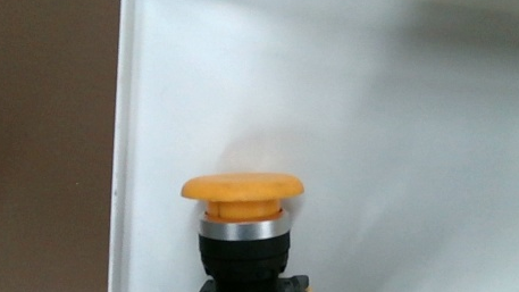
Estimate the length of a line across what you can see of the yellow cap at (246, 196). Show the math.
Actual size: about 3.3 cm
Opposite edges: (198, 199), (300, 194)
Size in the image = sqrt((300 - 198)^2 + (199 - 194)^2) = 102 px
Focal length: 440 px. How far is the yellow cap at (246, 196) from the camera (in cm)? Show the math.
Depth = focal length * actual size / size in the image = 440 * 3.3 / 102 = 14.2 cm
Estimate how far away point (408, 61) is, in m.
0.168
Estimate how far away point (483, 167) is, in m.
0.174
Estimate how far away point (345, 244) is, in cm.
18.0
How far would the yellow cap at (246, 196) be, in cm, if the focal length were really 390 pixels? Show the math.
Depth = focal length * actual size / size in the image = 390 * 3.3 / 102 = 12.6 cm
